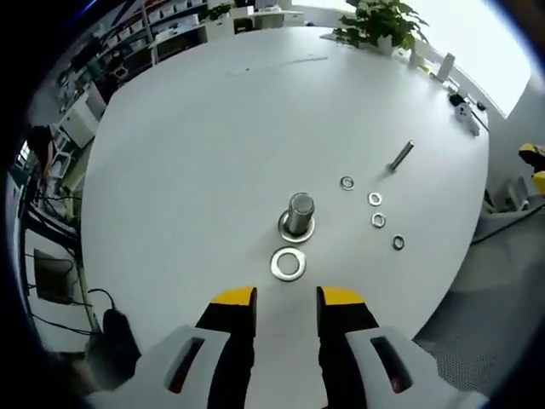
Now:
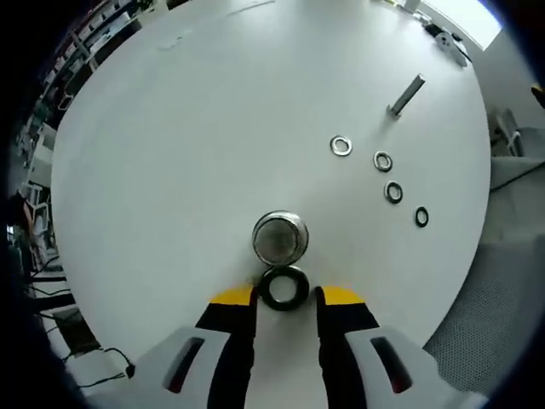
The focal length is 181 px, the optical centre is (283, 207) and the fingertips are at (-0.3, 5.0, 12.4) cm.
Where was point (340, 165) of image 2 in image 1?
[344, 195]
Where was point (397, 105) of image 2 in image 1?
[395, 162]
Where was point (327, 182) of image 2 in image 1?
[333, 204]
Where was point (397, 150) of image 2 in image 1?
[388, 194]
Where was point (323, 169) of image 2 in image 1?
[332, 195]
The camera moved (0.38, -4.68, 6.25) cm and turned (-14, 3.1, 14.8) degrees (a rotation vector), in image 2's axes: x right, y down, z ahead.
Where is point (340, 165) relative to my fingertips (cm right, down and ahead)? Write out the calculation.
Match in image 1: (344, 195)
Lens distortion: small
Without the rotation = (344, 195) rotated by (14, -3.1, -14.8) degrees = (325, 135)
Shift in y = 135 - 165 = -30 px
Pixels from centre = 135 - 207 = -72 px
Depth = (focal length * move down - pixels from centre * move ahead) / shift = (181 * (-4.68) - (-72) * 6.25) / (-30) = (-847.08 - (-450)) / (-30) = -397.08 / (-30) = 13.2 cm
Right of the camera: about 4.3 cm
Down from the camera: about -3.2 cm
From the fingertips = (right, down, depth) - fingertips = (4.3, -3.2, 13.2) - (-0.3, 5.0, 12.4) = (4.6, -8.2, 0.8) cm
Between the fingers? no
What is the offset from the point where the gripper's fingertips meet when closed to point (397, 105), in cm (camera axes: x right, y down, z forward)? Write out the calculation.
Match in image 1: (395, 162)
Lens distortion: too large to triangulate
Depth by eye: about 13.1 cm
Right of the camera: about 11.2 cm
Down from the camera: about -10.2 cm
From the fingertips = (right, down, depth) - fingertips = (11.2, -10.2, 13.1) - (-0.3, 5.0, 12.4) = (11.5, -15.2, 0.7) cm
Between the fingers? no
